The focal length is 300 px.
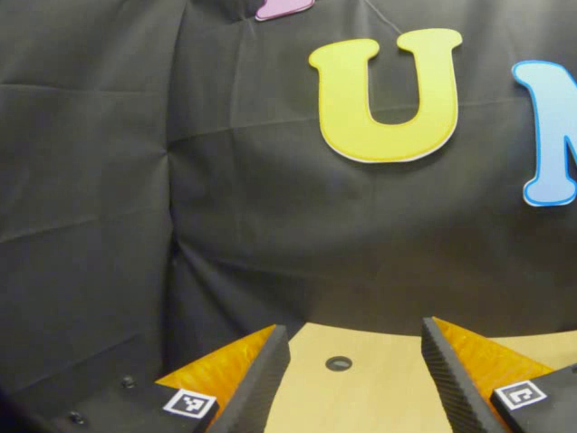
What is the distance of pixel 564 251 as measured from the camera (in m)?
0.388

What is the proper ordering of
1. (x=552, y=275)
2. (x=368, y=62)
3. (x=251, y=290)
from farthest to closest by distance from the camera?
(x=251, y=290)
(x=368, y=62)
(x=552, y=275)

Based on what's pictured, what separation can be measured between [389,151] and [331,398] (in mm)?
582

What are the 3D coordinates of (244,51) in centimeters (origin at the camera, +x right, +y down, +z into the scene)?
(-15.5, -53.2, 70.9)

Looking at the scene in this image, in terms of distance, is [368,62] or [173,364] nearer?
[368,62]

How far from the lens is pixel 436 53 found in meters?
0.471

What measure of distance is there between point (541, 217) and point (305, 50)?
70.7 cm

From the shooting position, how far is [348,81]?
0.575 meters

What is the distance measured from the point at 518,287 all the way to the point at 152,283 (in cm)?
98.0

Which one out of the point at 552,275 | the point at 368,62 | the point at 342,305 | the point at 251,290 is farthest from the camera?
the point at 251,290

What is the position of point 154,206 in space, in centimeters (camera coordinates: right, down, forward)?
(-42.5, -3.0, 84.4)

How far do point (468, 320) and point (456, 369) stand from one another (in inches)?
23.15

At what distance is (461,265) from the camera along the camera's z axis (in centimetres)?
51.6

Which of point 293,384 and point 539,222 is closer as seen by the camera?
point 539,222

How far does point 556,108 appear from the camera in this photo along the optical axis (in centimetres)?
35.1

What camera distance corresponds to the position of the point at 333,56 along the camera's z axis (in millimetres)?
583

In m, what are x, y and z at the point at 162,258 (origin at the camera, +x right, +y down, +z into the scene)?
(-0.408, 0.154, 0.861)

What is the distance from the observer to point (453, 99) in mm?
472

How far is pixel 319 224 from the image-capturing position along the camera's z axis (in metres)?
0.653

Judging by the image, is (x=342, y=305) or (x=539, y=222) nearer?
(x=539, y=222)

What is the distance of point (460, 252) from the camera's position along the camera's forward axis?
51.3 cm

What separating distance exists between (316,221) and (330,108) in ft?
0.965

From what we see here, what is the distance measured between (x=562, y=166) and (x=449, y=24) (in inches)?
17.49
